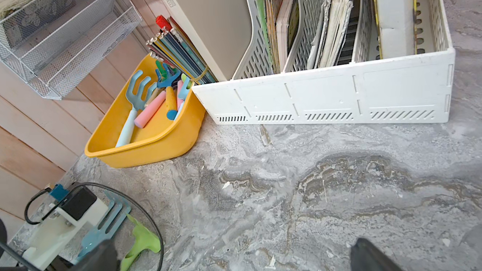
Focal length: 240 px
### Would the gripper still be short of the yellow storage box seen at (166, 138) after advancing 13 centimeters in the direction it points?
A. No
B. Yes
B

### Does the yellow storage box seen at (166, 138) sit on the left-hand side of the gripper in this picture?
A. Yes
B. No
A

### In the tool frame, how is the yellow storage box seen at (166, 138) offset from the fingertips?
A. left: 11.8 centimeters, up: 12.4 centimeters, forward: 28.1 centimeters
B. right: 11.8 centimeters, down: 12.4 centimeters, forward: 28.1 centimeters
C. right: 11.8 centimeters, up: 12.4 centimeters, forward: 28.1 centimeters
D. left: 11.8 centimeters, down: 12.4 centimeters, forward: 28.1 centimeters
D

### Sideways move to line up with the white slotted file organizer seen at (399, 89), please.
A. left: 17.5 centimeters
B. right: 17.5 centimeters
B

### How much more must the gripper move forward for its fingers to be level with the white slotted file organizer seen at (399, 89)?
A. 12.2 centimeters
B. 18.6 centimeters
B

